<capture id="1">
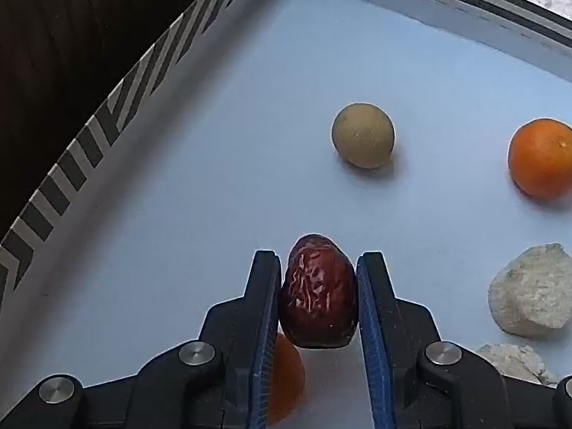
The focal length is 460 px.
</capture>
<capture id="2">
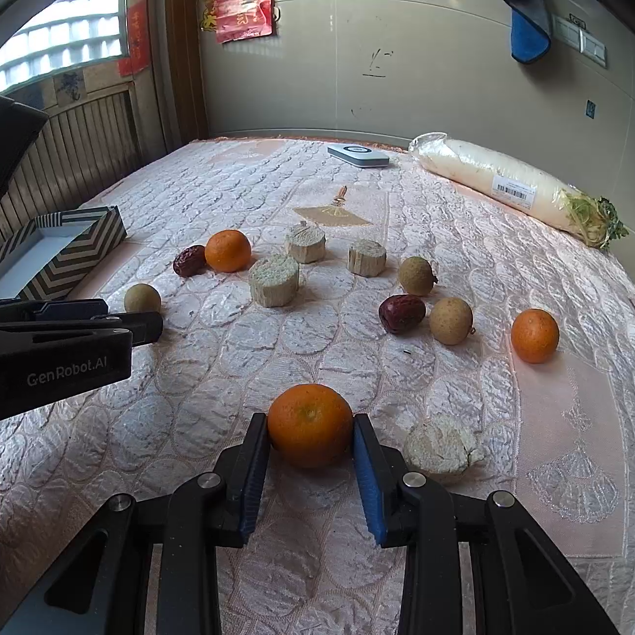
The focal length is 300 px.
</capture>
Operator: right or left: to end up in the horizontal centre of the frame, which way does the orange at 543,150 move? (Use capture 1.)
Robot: left
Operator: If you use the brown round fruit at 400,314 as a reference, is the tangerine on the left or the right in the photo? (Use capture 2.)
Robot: left
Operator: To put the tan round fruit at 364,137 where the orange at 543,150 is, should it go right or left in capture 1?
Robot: right
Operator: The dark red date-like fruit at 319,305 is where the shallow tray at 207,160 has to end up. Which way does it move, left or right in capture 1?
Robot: right
